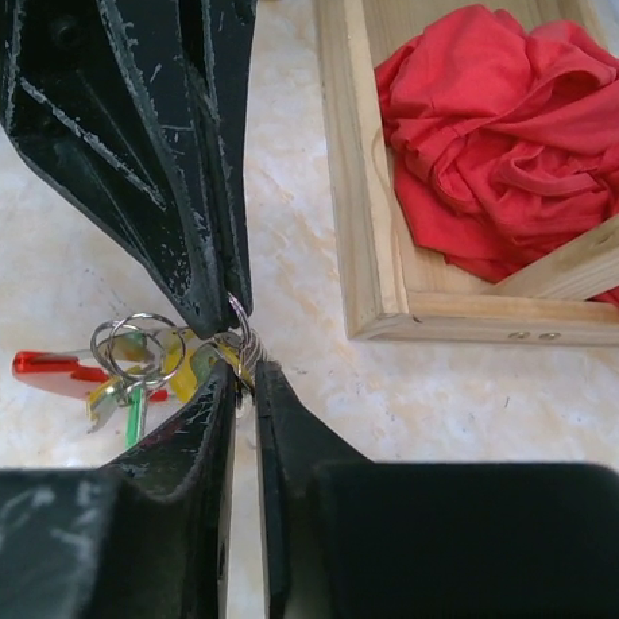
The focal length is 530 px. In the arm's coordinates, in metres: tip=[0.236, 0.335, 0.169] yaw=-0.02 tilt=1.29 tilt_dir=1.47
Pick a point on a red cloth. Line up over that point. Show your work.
Red cloth: pixel (525, 136)
Where the gripper would land: (178, 446)
Error right in the image ≈ 0.192 m
Error up in the image ≈ 0.183 m
Image right, in the arm's axes = (cos(yaw), sin(yaw)) = (cos(-0.02), sin(-0.02)) = (1.000, -0.020)
Image up, in the arm's axes = (-sin(yaw), cos(yaw)) = (0.020, 1.000)
Move = error right × image right + error up × image up = 0.192 × (1.000, -0.020) + 0.183 × (0.020, 1.000) = (0.196, 0.179) m
New position = tip + move = (0.236, 0.335) + (0.196, 0.179) = (0.432, 0.514) m
Distance to move = √(0.196² + 0.179²) = 0.265 m
Already lined up (within 0.02 m)? 0.265 ≥ 0.02, so no
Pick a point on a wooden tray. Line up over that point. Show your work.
Wooden tray: pixel (405, 294)
Where the gripper would land: (178, 446)
Error right in the image ≈ 0.114 m
Error up in the image ≈ 0.079 m
Image right, in the arm's axes = (cos(yaw), sin(yaw)) = (cos(-0.02), sin(-0.02)) = (1.000, -0.020)
Image up, in the arm's axes = (-sin(yaw), cos(yaw)) = (0.020, 1.000)
Move = error right × image right + error up × image up = 0.114 × (1.000, -0.020) + 0.079 × (0.020, 1.000) = (0.116, 0.077) m
New position = tip + move = (0.236, 0.335) + (0.116, 0.077) = (0.352, 0.412) m
Distance to move = √(0.116² + 0.077²) = 0.139 m
Already lined up (within 0.02 m)? 0.139 ≥ 0.02, so no
